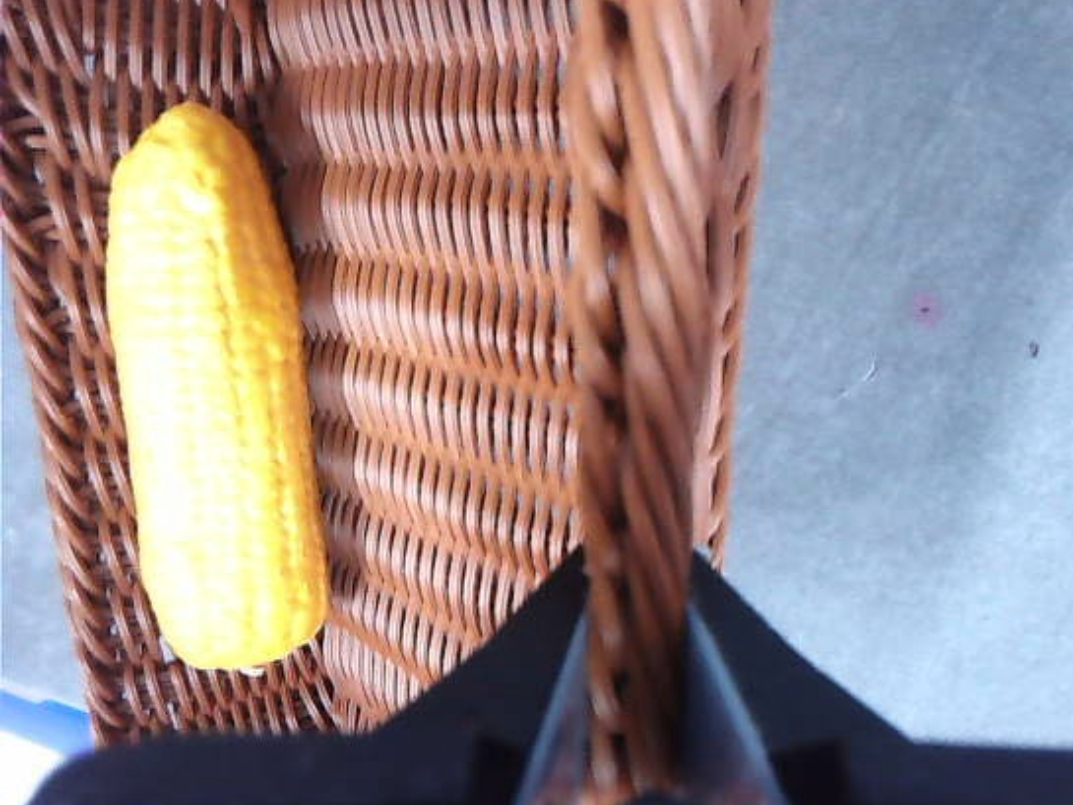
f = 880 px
The image puts the basket at column 495, row 262 at a depth of 7.4 in.
The camera is separated from the corn cob at column 213, row 390 by 8.4 in.
